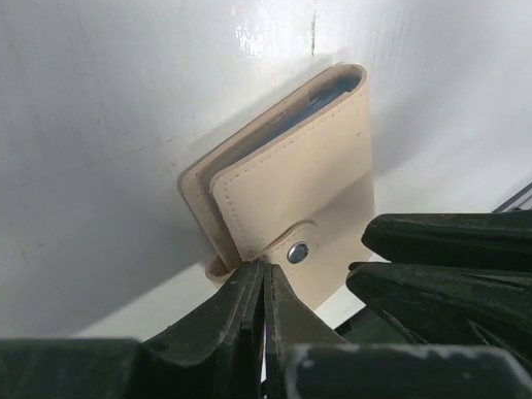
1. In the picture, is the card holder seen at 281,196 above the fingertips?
yes
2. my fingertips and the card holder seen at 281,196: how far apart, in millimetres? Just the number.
28
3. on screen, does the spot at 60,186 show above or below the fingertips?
above
